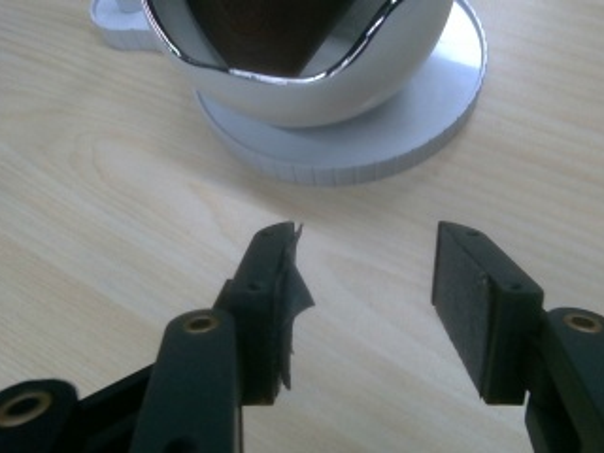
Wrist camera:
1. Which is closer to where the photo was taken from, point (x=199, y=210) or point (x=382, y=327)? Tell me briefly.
That's point (x=382, y=327).
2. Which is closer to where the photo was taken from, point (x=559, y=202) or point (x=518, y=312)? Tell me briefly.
That's point (x=518, y=312).
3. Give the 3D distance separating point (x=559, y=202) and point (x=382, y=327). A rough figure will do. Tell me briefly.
It comes to 11 centimeters.
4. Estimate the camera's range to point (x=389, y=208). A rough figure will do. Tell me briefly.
Its depth is about 20 centimeters.
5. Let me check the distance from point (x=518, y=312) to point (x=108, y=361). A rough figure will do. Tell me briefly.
My estimate is 18 centimeters.
